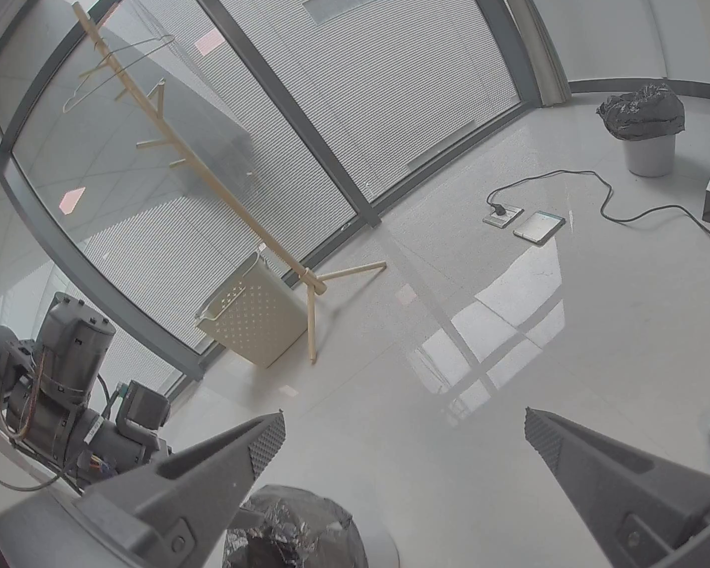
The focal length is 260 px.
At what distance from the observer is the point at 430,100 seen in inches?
51.04

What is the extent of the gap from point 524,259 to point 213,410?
148.7 cm

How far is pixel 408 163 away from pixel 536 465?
5.029 feet

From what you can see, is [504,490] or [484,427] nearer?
[504,490]

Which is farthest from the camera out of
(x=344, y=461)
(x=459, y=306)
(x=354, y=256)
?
(x=354, y=256)

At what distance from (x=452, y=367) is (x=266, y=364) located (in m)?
0.827

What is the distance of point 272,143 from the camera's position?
1.246 metres

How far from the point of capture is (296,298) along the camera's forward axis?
110.2 centimetres

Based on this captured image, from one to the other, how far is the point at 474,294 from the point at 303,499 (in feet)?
2.028

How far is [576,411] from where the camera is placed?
0.323 meters

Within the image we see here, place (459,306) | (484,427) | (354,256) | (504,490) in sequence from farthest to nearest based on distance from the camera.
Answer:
1. (354,256)
2. (459,306)
3. (484,427)
4. (504,490)

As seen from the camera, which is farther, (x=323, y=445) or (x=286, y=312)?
(x=286, y=312)

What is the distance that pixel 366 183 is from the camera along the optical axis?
4.703 ft

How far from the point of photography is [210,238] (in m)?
1.370

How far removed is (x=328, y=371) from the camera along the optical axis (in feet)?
2.732

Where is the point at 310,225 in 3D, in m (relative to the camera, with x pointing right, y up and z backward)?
(-0.260, 0.331, -1.478)

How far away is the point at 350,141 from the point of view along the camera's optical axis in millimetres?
1316

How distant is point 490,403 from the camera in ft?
1.463

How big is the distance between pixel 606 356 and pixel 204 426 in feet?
5.161

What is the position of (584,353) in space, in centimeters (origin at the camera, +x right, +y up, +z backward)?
(44.5, -13.8, -37.3)

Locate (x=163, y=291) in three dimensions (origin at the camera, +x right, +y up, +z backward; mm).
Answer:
(-1172, -41, -1415)
